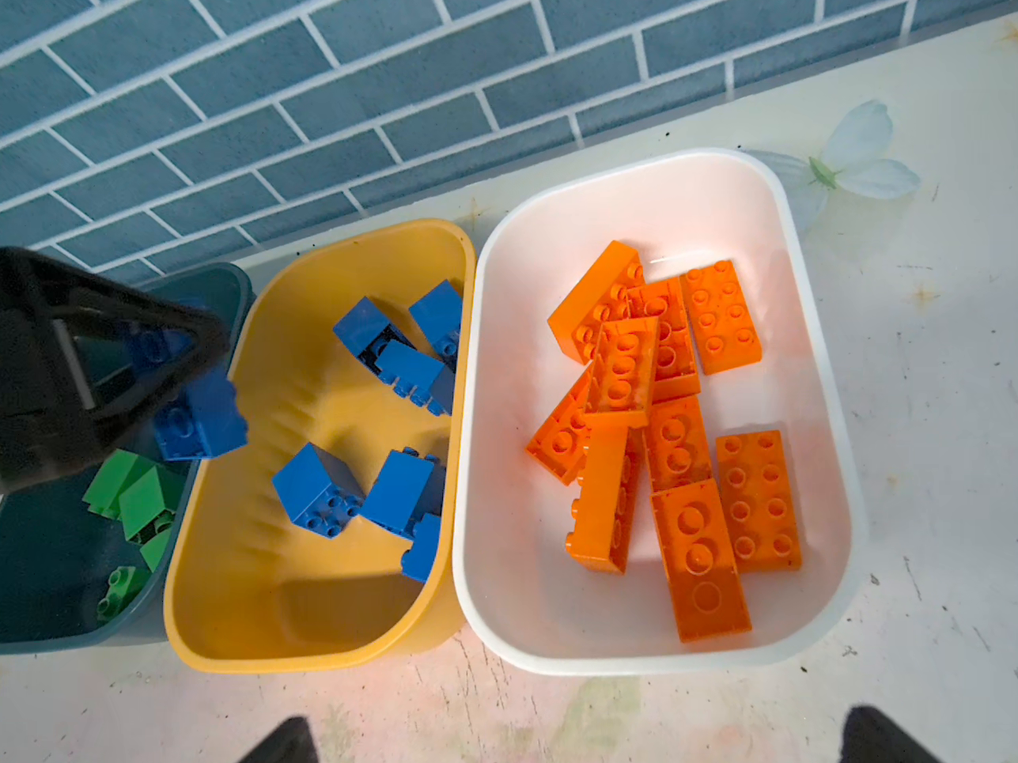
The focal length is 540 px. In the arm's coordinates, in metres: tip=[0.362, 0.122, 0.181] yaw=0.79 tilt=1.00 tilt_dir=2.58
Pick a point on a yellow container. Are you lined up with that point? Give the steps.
Yellow container: pixel (277, 598)
Spot straight below the gripper: (691, 740)
Offset right in the picture ≈ -0.238 m
Offset up in the picture ≈ 0.074 m
Picture right, in the arm's axes = (cos(yaw), sin(yaw)) = (cos(0.79), sin(0.79)) = (0.704, 0.710)
Picture up, in the arm's axes = (-sin(yaw), cos(yaw)) = (-0.710, 0.704)
Move = offset right × picture right + offset up × picture up = -0.238 × (0.704, 0.710) + 0.074 × (-0.710, 0.704) = (-0.220, -0.117) m
New position = tip + move = (0.362, 0.122) + (-0.220, -0.117) = (0.142, 0.005) m
Distance to move = √((-0.220)² + (-0.117)²) = 0.249 m
Lined up (within 0.02 m)? 0.249 ≥ 0.02, so no
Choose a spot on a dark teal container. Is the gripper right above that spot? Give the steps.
Dark teal container: pixel (50, 555)
Spot straight below the gripper: (691, 740)
Offset right in the picture ≈ -0.410 m
Offset up in the picture ≈ 0.108 m
Picture right, in the arm's axes = (cos(yaw), sin(yaw)) = (cos(0.79), sin(0.79)) = (0.704, 0.710)
Picture up, in the arm's axes = (-sin(yaw), cos(yaw)) = (-0.710, 0.704)
Move = offset right × picture right + offset up × picture up = -0.410 × (0.704, 0.710) + 0.108 × (-0.710, 0.704) = (-0.365, -0.215) m
New position = tip + move = (0.362, 0.122) + (-0.365, -0.215) = (-0.003, -0.093) m
Distance to move = √((-0.365)² + (-0.215)²) = 0.424 m
Lined up (within 0.02 m)? 0.424 ≥ 0.02, so no
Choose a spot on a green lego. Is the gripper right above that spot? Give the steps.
Green lego: pixel (150, 502)
Spot straight below the gripper: (691, 740)
Offset right in the picture ≈ -0.331 m
Offset up in the picture ≈ 0.132 m
Picture right, in the arm's axes = (cos(yaw), sin(yaw)) = (cos(0.79), sin(0.79)) = (0.704, 0.710)
Picture up, in the arm's axes = (-sin(yaw), cos(yaw)) = (-0.710, 0.704)
Move = offset right × picture right + offset up × picture up = -0.331 × (0.704, 0.710) + 0.132 × (-0.710, 0.704) = (-0.327, -0.142) m
New position = tip + move = (0.362, 0.122) + (-0.327, -0.142) = (0.035, -0.020) m
Distance to move = √((-0.327)² + (-0.142)²) = 0.357 m
Lined up (within 0.02 m)? 0.357 ≥ 0.02, so no
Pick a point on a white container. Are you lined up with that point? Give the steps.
White container: pixel (698, 209)
Spot straight below the gripper: (691, 740)
Offset right in the picture ≈ 0.040 m
Offset up in the picture ≈ 0.254 m
Picture right, in the arm's axes = (cos(yaw), sin(yaw)) = (cos(0.79), sin(0.79)) = (0.704, 0.710)
Picture up, in the arm's axes = (-sin(yaw), cos(yaw)) = (-0.710, 0.704)
Move = offset right × picture right + offset up × picture up = 0.040 × (0.704, 0.710) + 0.254 × (-0.710, 0.704) = (-0.152, 0.207) m
New position = tip + move = (0.362, 0.122) + (-0.152, 0.207) = (0.210, 0.329) m
Distance to move = √((-0.152)² + 0.207²) = 0.257 m
Lined up (within 0.02 m)? 0.257 ≥ 0.02, so no
